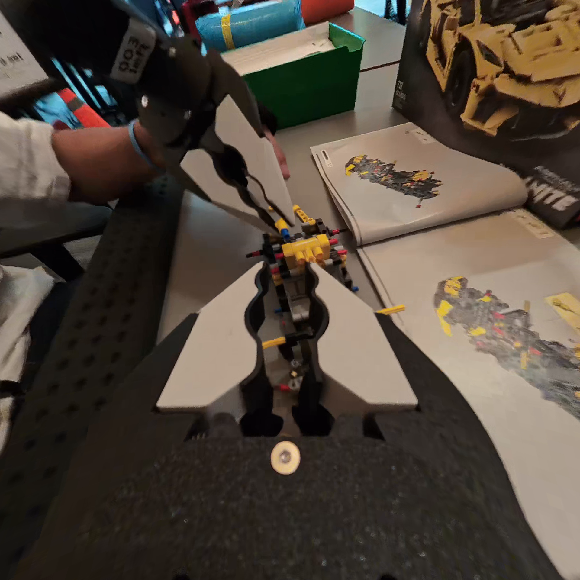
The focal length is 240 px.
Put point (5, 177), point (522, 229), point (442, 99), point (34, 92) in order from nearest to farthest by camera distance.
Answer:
point (522, 229)
point (5, 177)
point (442, 99)
point (34, 92)

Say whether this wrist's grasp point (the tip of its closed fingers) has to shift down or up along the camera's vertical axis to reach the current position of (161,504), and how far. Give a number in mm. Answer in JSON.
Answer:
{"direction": "down", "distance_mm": 53}

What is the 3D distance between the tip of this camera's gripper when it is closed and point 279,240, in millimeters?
136

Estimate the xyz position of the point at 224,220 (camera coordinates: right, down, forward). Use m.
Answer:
(-0.096, -0.104, 0.361)

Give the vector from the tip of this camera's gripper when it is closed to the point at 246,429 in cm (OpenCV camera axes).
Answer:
(-3.4, 12.6, 4.2)

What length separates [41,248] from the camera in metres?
0.449

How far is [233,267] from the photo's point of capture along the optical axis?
303 millimetres

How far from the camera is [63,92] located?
1.837m

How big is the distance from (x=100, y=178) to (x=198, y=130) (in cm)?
24.0

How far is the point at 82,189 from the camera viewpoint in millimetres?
348

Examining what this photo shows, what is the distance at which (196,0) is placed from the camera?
215.1cm

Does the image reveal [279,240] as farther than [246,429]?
Yes

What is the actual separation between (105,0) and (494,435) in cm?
34.9

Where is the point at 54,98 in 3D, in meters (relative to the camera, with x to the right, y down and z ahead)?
(-2.051, -1.669, 2.122)

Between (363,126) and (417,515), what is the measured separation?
1.805 feet

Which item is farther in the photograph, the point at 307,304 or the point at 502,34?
the point at 502,34

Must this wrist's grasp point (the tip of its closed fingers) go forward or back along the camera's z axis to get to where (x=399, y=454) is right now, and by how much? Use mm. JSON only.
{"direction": "back", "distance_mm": 102}

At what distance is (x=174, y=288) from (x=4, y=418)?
21.9cm

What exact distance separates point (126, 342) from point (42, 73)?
2.134ft

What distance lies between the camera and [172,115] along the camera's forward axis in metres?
0.189

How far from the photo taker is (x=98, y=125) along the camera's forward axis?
1.898m

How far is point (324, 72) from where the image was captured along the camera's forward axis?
0.439 meters

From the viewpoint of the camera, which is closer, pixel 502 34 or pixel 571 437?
pixel 571 437

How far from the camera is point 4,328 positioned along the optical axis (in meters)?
0.301

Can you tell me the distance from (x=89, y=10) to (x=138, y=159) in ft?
0.714

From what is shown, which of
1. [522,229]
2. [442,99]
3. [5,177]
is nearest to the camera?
[522,229]

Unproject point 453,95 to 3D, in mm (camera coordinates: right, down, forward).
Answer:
(224, -266, 332)
